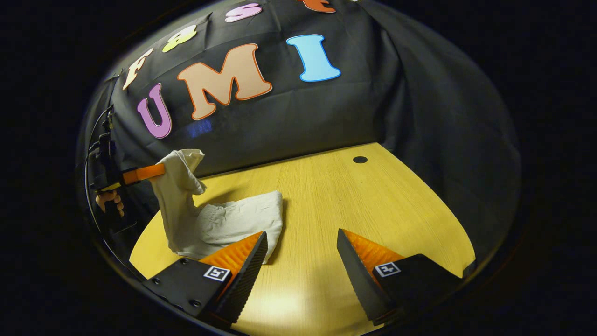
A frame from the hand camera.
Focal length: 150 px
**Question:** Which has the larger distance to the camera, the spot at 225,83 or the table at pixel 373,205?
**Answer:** spot at 225,83

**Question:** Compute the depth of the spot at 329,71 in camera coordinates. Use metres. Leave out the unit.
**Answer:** 0.465

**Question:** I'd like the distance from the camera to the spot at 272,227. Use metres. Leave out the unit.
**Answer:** 0.324

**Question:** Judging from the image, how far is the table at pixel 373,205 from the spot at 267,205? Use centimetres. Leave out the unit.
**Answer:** 27.3

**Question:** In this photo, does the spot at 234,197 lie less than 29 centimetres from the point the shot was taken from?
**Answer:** Nope

